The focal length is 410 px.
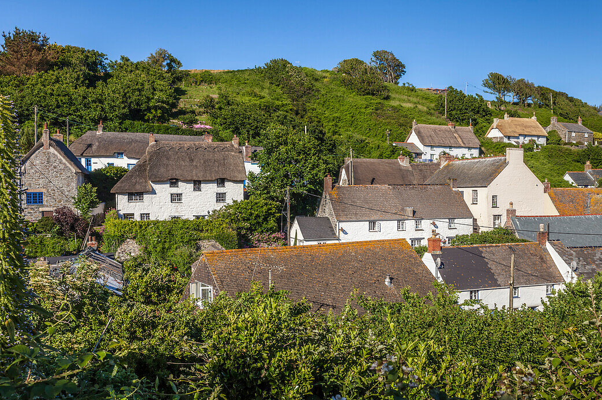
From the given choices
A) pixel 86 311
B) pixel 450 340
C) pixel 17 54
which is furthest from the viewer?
pixel 17 54

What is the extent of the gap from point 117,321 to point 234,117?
46031mm

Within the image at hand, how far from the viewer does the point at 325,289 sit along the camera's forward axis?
17009 millimetres

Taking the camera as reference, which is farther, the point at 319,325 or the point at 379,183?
the point at 379,183

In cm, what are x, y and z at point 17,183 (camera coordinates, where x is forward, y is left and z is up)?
(343, 235, 14)

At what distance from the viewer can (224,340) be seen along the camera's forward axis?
15.9 feet

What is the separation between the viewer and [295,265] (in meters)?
17.9

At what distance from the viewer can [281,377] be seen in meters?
4.26

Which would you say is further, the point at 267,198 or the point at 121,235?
the point at 267,198

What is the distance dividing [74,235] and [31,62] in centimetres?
4128

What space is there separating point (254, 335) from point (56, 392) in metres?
2.39

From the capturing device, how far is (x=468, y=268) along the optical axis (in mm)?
22094

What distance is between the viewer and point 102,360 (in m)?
3.39

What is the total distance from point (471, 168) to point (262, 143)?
63.5ft

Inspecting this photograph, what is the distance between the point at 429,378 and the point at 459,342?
5544 millimetres

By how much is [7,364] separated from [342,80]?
3101 inches

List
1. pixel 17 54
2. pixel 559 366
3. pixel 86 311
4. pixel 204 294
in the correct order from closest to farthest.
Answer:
pixel 559 366 < pixel 86 311 < pixel 204 294 < pixel 17 54

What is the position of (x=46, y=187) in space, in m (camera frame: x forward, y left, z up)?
(29.30, 18.02, 0.86)

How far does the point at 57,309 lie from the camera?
20.1 ft

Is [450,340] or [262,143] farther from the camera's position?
[262,143]

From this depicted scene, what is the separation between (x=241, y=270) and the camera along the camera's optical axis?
1676 centimetres

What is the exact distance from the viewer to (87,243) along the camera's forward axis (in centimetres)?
2635

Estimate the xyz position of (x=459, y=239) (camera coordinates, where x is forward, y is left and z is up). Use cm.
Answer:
(3105, -1200, -296)
